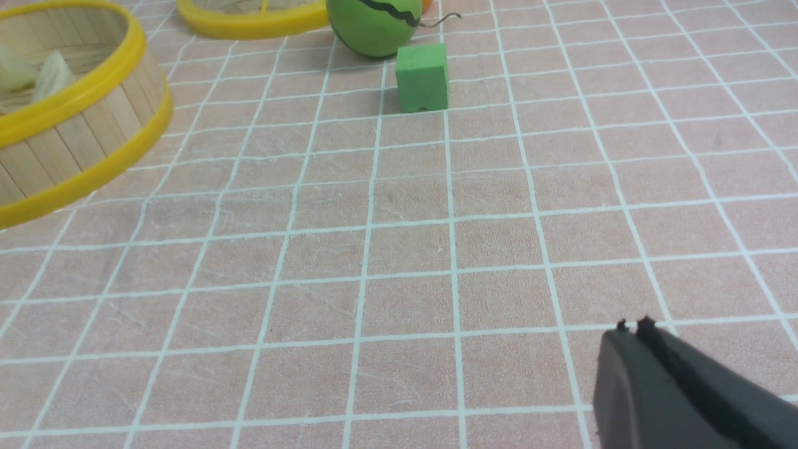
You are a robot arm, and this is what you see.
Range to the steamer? 359 millimeters.
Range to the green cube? 390 millimeters.
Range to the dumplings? 409 millimeters.
